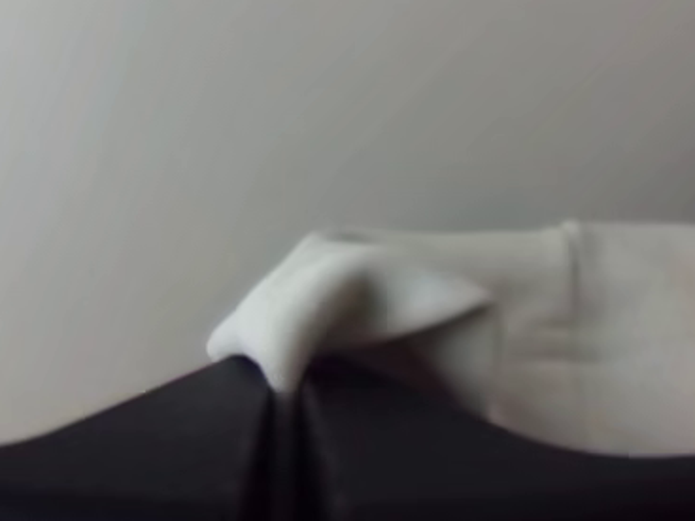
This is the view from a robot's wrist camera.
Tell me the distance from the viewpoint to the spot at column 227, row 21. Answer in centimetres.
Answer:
40.3 cm
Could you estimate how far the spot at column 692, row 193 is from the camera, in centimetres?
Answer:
49.2 cm
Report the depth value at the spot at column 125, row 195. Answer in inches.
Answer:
17.7 in
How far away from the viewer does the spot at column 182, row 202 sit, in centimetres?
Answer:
45.7 cm
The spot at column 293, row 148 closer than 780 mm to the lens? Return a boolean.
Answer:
true
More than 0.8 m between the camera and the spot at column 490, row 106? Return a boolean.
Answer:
false
